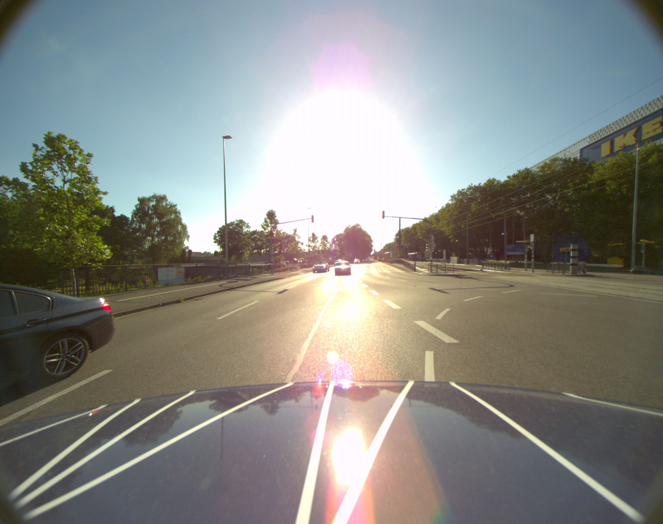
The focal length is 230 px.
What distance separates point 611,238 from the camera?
32341mm

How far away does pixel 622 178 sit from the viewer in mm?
31302

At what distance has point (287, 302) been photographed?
9.57 meters

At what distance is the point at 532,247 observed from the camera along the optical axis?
2222cm

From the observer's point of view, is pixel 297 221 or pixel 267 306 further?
pixel 297 221

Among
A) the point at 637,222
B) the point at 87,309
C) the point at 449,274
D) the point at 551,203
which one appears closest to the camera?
the point at 87,309

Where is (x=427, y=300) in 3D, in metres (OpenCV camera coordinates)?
(3.77, 1.43, 9.31)

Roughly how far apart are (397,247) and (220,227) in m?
47.5

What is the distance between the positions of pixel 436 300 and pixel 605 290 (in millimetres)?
8882

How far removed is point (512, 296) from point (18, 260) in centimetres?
4575

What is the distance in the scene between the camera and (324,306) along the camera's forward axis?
8569 millimetres

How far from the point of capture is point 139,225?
42334mm

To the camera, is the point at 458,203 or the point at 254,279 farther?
the point at 458,203

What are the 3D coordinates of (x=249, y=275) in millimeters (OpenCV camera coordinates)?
(-8820, 1205, 24570)

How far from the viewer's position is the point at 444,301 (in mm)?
9085

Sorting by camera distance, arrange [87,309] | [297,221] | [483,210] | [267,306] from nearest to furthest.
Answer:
[87,309] → [267,306] → [297,221] → [483,210]

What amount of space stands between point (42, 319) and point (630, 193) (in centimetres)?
5078

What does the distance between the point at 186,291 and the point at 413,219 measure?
20.5 m

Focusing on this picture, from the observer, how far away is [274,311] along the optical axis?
796 centimetres

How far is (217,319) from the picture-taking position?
6956 mm

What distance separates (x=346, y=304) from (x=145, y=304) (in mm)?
7877

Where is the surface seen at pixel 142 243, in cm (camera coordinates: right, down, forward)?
(-3375, -368, 4119)

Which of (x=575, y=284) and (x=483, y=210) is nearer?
(x=575, y=284)
